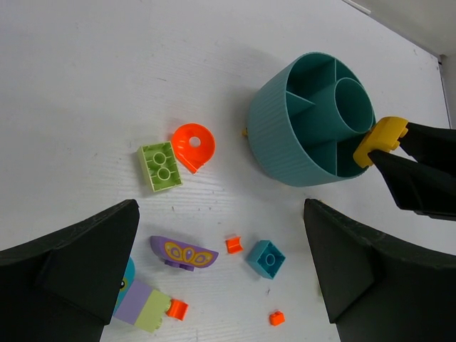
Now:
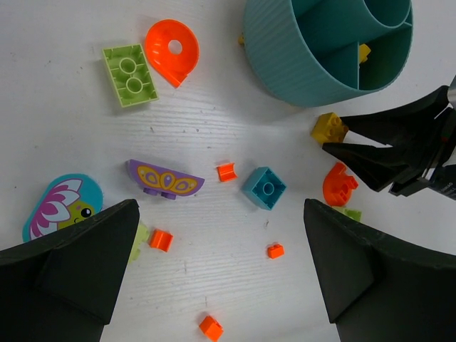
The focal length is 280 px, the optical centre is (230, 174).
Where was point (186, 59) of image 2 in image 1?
[203, 151]
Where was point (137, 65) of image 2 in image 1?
[166, 158]
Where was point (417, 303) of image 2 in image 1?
on the gripper
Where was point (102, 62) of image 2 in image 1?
[138, 154]
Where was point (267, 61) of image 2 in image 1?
[269, 155]
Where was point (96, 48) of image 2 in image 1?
[133, 143]
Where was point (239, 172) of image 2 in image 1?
[244, 244]
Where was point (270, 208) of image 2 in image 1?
[272, 277]
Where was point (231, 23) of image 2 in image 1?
[237, 121]
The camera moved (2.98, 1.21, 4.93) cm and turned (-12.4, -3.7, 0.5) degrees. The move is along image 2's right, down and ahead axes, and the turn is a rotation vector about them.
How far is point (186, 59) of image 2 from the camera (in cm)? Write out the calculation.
Same point in image 1: (203, 151)
Lens distortion: small
Corrected for the turn = (203, 151) rotated by (12.4, 3.7, -0.5) degrees = (220, 88)
Shift in x = 220 - 186 = 34 px
Pixels from centre = 220 - 230 = -10 px
Depth = (focal length * move right - pixels from centre * move ahead) / shift = (280 * 2.98 - (-10) * 4.93) / 34 = (834.4 - (-49.3)) / 34 = 883.7 / 34 = 26.0 cm
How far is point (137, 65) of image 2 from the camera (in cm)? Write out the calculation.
Same point in image 1: (166, 158)
Lens distortion: small
Corrected for the turn = (166, 158) rotated by (12.4, 3.7, -0.5) degrees = (182, 97)
Shift in x = 182 - 137 = 45 px
Pixels from centre = 182 - 230 = -48 px
Depth = (focal length * move right - pixels from centre * move ahead) / shift = (280 * 2.98 - (-48) * 4.93) / 45 = (834.4 - (-236.64)) / 45 = 1071.04 / 45 = 23.8 cm
